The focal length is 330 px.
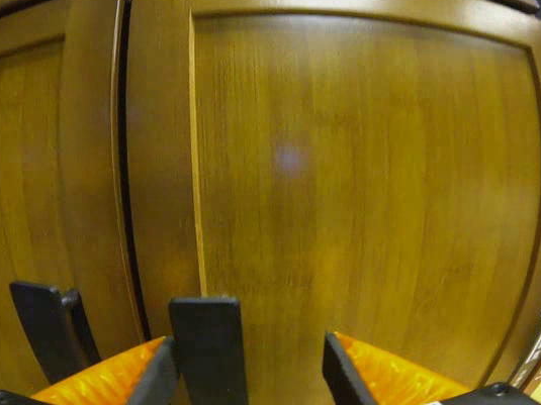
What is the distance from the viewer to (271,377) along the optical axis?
0.169 meters

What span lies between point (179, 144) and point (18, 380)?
250 mm

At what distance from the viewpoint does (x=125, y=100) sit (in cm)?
13.7

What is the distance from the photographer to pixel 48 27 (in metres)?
0.120

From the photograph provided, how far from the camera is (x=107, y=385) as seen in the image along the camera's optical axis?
8.9cm

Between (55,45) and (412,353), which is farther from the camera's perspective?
(412,353)

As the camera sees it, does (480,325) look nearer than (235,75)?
No

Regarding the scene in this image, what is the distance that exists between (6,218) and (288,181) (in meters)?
0.158

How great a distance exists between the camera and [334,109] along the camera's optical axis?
0.464ft

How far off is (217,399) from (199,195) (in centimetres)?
12.1

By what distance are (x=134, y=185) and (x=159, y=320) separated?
0.082m

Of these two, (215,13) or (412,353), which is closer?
(215,13)

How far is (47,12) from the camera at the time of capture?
118mm

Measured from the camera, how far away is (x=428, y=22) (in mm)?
136

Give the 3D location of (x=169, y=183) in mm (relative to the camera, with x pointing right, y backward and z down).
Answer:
(-46, -141, -10)

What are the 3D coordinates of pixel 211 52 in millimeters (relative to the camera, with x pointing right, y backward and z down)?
(-26, -133, -79)

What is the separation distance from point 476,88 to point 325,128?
0.314ft

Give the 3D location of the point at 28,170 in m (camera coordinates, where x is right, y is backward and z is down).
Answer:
(-0.126, -0.134, -0.019)

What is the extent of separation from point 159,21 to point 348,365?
19.2cm

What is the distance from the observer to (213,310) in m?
0.128

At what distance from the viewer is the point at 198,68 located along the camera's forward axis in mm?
134
